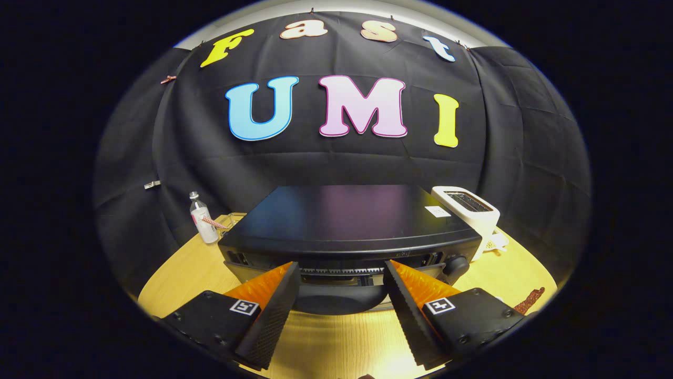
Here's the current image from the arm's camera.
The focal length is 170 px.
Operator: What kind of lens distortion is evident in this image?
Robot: The image shows a strong fisheye distortion within a rounded field of view surrounded by black.
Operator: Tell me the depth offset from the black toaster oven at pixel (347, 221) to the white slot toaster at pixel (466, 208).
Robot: 10.8 cm more distance.
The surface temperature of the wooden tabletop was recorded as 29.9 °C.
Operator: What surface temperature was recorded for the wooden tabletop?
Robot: The recorded surface temperature of the wooden tabletop was 29.9 °C.
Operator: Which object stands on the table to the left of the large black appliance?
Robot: A white bottle
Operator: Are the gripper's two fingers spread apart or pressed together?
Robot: Spread apart
